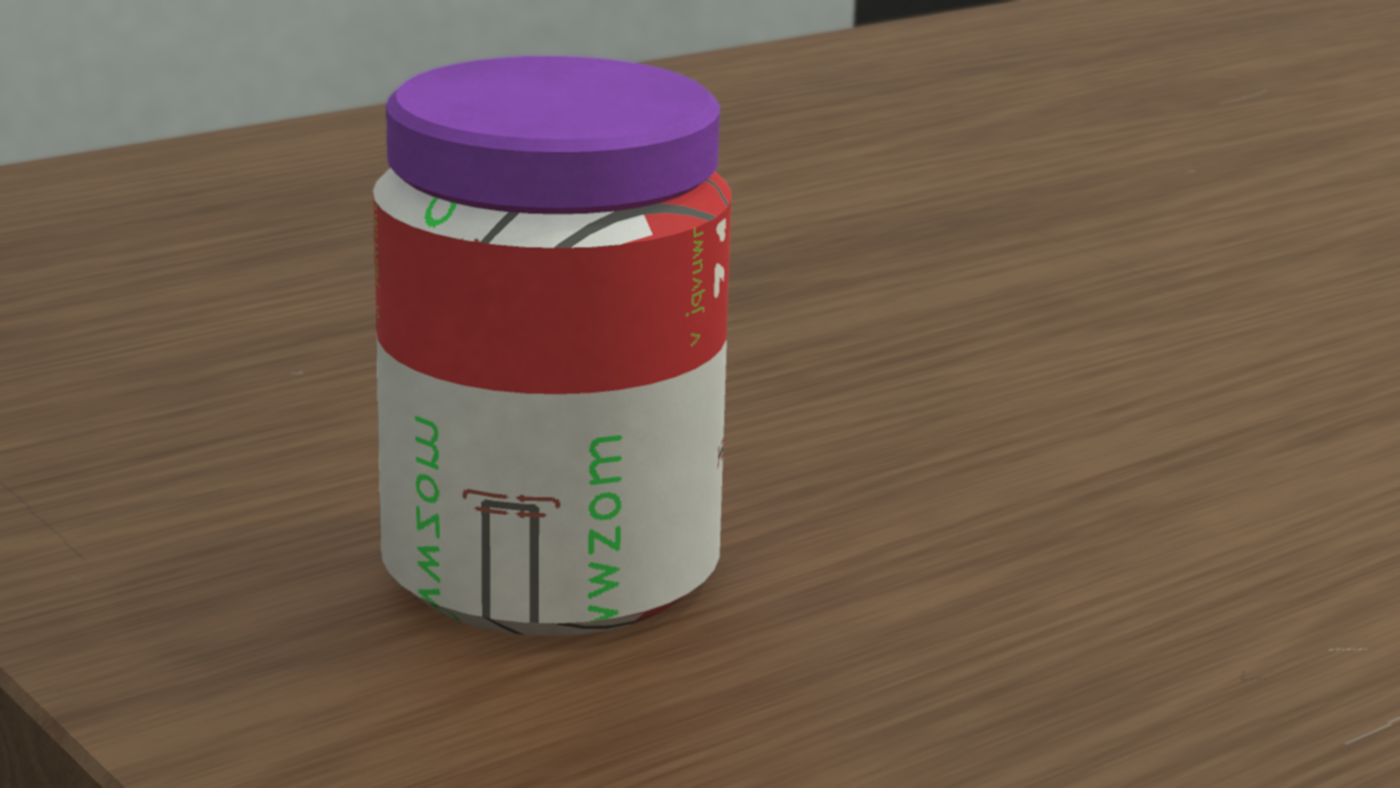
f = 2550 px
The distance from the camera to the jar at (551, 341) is 49.1 cm.
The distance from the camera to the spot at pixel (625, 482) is 50.7 cm.
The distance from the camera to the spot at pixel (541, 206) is 48.4 cm.
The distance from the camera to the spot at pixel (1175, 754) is 48.4 cm.
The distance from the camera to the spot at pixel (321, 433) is 61.7 cm.
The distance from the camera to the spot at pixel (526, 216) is 48.7 cm.
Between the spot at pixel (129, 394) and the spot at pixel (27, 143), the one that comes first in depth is the spot at pixel (129, 394).
